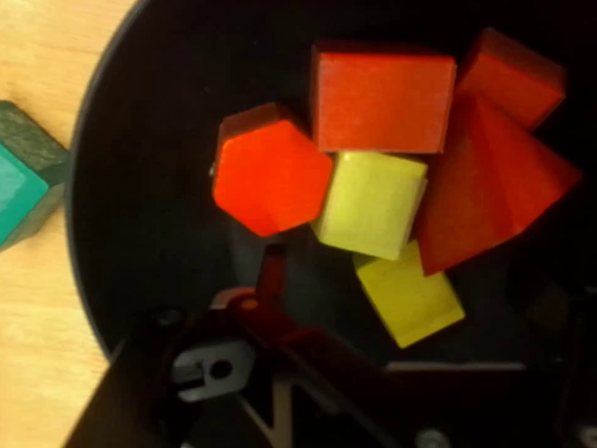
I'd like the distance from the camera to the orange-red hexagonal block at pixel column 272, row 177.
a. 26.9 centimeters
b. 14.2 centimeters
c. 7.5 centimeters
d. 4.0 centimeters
b
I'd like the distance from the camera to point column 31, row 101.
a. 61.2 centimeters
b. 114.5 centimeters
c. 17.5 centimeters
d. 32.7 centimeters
c
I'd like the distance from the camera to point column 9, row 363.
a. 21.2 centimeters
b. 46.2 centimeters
a
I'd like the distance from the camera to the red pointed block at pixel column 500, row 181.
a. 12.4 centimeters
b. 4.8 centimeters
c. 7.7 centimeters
a
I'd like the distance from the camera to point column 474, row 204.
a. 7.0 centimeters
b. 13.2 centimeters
b
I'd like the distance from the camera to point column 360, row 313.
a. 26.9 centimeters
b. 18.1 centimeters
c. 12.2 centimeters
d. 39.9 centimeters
b
